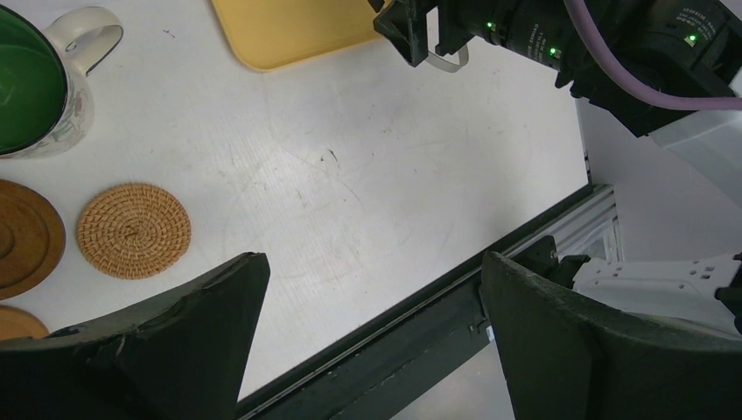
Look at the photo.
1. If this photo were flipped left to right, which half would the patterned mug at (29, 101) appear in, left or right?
right
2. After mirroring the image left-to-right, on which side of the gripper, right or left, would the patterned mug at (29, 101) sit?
right
